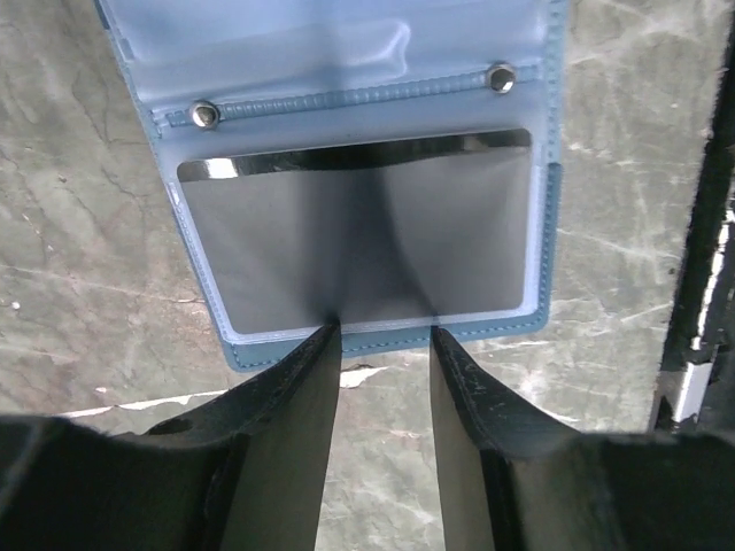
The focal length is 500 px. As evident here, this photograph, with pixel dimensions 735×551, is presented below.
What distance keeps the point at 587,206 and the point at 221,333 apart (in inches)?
4.56

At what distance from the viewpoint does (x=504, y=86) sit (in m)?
0.114

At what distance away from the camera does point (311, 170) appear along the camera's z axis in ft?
0.398

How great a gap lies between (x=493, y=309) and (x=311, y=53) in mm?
83

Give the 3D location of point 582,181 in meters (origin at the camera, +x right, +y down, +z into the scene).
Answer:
(0.063, -0.027, 0.140)

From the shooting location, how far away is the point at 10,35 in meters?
0.118

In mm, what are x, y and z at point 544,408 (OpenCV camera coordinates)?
(67, 50, 183)

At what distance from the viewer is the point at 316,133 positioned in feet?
0.394

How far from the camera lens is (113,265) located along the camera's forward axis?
5.76 inches

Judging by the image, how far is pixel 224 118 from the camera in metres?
0.121

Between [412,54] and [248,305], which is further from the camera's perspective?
[248,305]

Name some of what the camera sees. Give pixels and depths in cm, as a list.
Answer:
- silver-grey card (355, 235): 13.0 cm

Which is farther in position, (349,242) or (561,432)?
(349,242)

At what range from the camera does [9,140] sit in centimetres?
12.9

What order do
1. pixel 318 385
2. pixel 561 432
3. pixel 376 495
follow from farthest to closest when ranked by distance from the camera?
1. pixel 376 495
2. pixel 318 385
3. pixel 561 432

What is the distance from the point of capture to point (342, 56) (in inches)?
4.48

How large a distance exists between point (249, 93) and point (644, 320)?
0.145 meters

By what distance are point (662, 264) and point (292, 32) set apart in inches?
5.16
